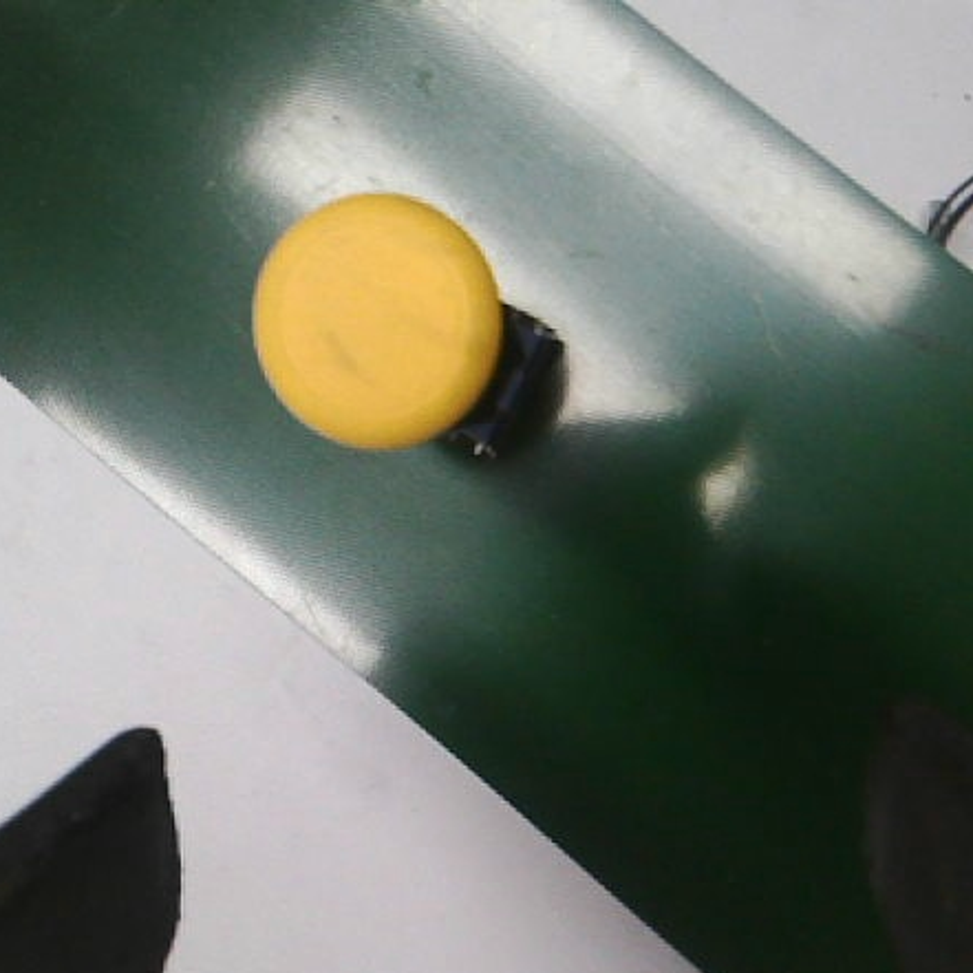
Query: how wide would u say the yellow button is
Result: It measures about 0.038 metres.
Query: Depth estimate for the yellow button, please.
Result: Close to 0.162 metres.
